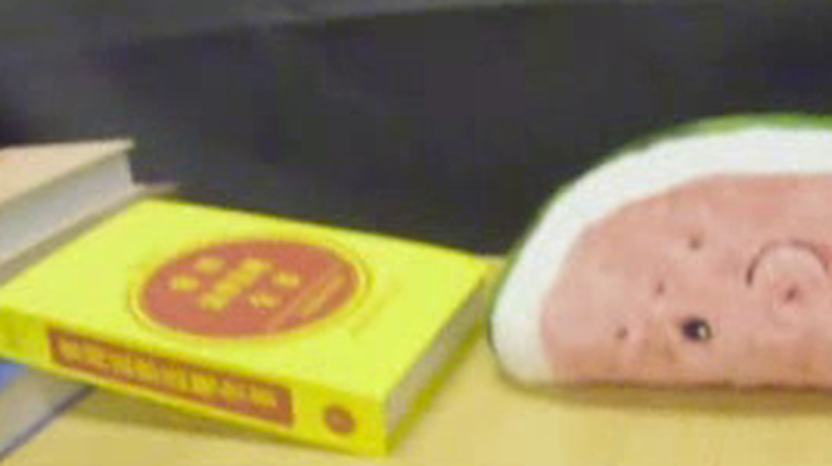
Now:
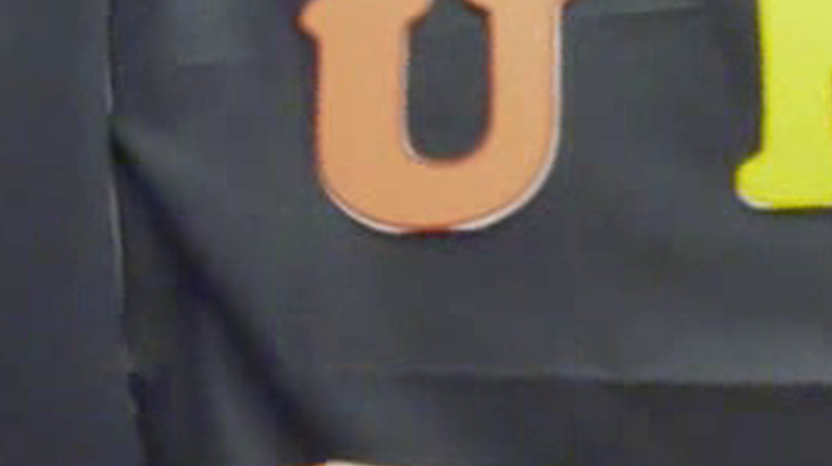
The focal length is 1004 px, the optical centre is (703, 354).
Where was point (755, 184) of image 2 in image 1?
out of view
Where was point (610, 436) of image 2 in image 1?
[295, 95]
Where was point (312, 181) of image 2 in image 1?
out of view
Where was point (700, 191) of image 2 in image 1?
out of view
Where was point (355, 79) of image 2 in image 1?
out of view
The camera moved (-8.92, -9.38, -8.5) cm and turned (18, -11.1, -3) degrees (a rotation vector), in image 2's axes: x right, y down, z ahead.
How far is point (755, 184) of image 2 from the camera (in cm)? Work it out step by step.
In image 1: out of view, so can't triangulate
Estimated depth ~ 87.9 cm
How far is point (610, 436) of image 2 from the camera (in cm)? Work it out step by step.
In image 1: (295, 95)
Lens distortion: too large to triangulate
Estimated depth ~ 95.1 cm
